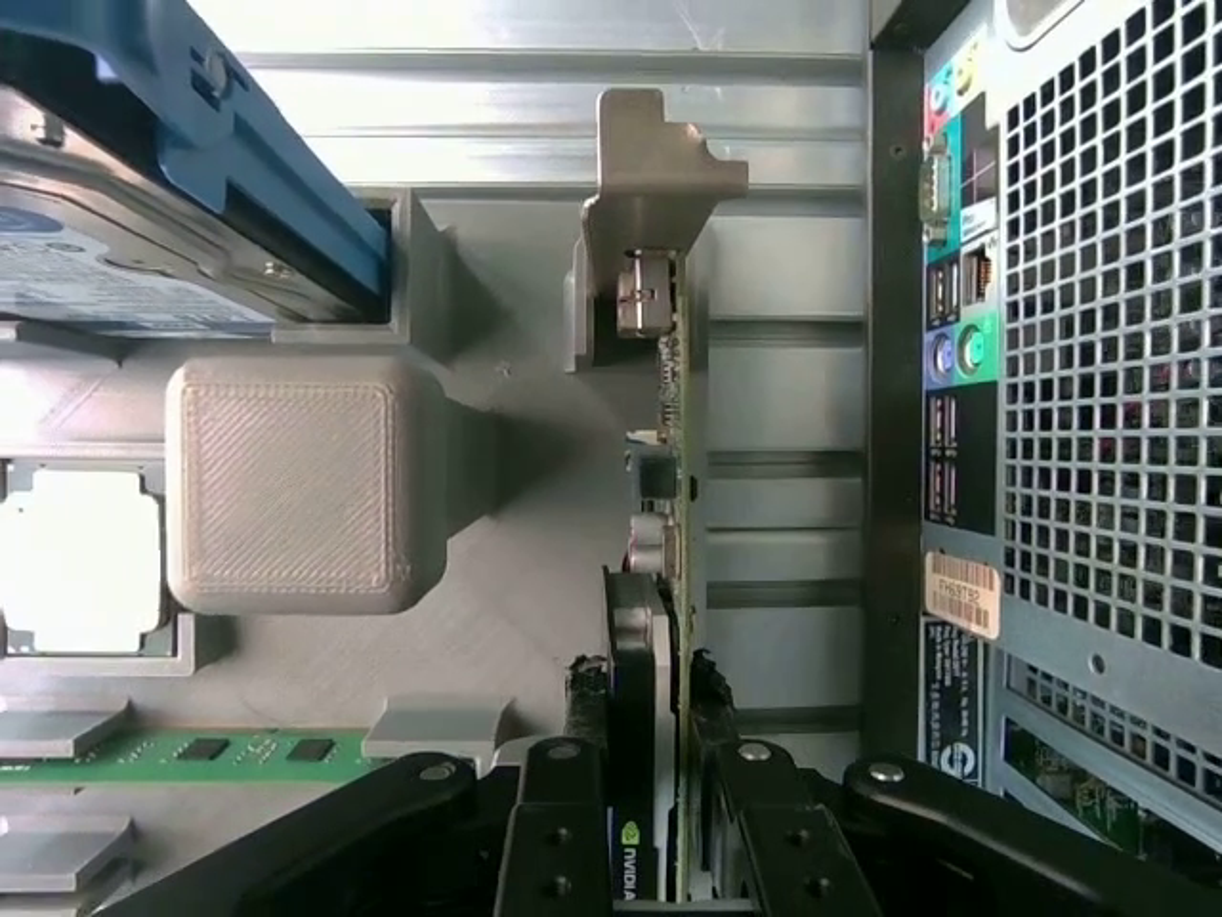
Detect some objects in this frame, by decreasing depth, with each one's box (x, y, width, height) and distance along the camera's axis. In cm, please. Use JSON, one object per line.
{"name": "gray plastic block", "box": [363, 695, 147, 81], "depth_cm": 20.7}
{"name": "gray plastic block", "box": [0, 816, 134, 78], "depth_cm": 20.6}
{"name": "gray plastic block", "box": [0, 697, 128, 63], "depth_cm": 20.3}
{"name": "green RAM stick", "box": [0, 730, 378, 59], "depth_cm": 20.3}
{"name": "gray plastic block", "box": [0, 321, 124, 44], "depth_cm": 19.6}
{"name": "hard drive", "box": [0, 0, 390, 338], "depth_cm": 9.3}
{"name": "gray plastic block", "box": [166, 350, 283, 265], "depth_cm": 8.1}

